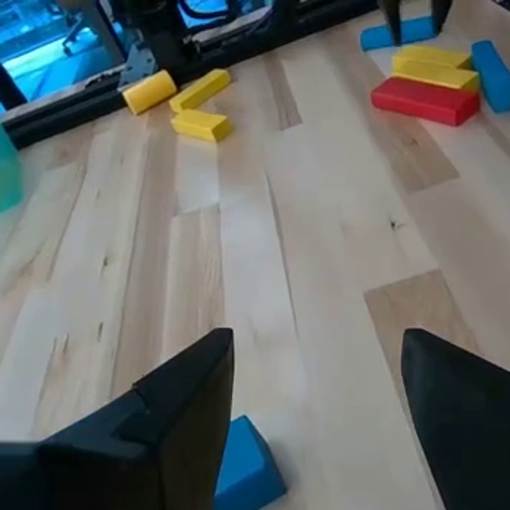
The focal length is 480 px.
Does the red block seen at x=422, y=100 fall short of being as close to the camera as the blue block seen at x=252, y=485?
Yes

If this image were spun half a turn, would the gripper appear right of the red block seen at x=422, y=100?
Yes

Assuming the red block seen at x=422, y=100 and the blue block seen at x=252, y=485 were identical in real size, which would cover fewer pixels, the blue block seen at x=252, y=485 or the red block seen at x=422, y=100?
The red block

From the camera's view, which side of the gripper, right or left, is opposite the side the red block seen at x=422, y=100 is on?
Left

